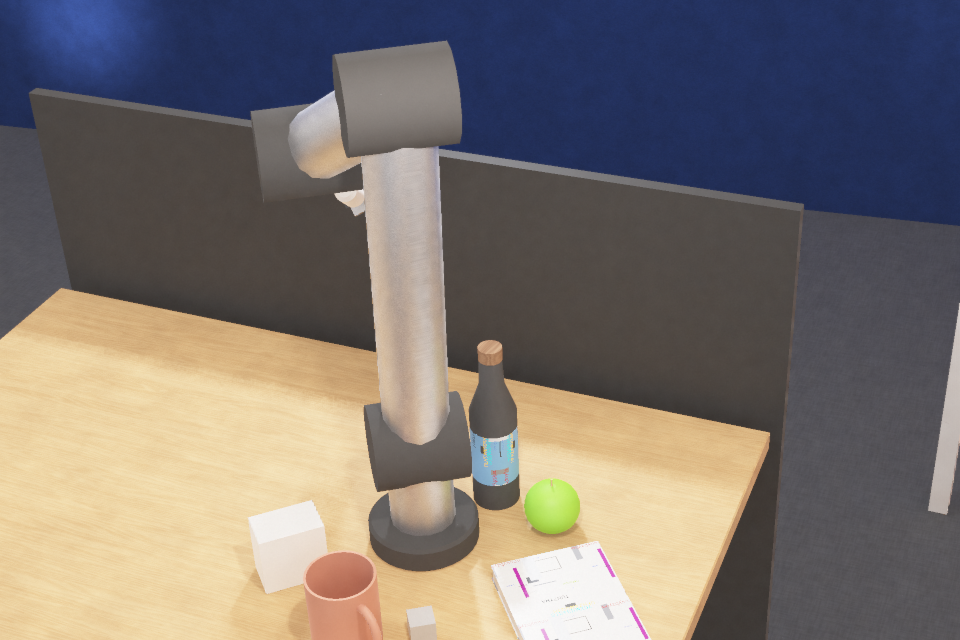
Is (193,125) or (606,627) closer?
(606,627)

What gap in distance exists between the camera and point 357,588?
1.78 m

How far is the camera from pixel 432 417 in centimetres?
176.5

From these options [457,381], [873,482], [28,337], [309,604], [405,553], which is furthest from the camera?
[873,482]

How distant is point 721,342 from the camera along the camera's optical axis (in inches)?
81.24

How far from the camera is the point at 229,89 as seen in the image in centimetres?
455.6

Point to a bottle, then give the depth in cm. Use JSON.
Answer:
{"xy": [493, 434], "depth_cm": 188.7}

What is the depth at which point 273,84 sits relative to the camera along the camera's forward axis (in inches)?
177.22

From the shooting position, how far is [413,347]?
1689 mm

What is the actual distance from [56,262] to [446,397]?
2.62m

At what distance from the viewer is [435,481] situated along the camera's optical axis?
1.83 meters

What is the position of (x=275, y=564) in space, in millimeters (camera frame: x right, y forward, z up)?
(-243, 1821, -290)

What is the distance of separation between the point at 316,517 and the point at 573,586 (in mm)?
316

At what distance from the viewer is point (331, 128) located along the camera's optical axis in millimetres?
1577

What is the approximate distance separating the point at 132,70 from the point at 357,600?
3.25 meters

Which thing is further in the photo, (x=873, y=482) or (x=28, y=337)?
(x=873, y=482)

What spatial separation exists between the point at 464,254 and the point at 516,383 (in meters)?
0.20

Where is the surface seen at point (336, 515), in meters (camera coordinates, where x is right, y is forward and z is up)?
(-0.183, 1.958, -0.249)
